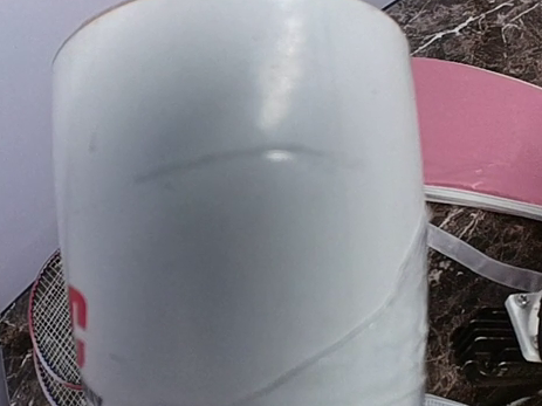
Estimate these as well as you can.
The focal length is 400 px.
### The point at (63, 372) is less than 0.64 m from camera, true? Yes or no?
Yes

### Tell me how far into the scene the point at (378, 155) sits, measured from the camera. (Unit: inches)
About 2.2 in

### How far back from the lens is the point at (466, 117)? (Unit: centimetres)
About 40.5 cm

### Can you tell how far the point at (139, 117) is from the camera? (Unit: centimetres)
About 4.8 cm

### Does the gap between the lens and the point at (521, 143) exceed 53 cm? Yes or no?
No

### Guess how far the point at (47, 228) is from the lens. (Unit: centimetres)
About 54.3 cm

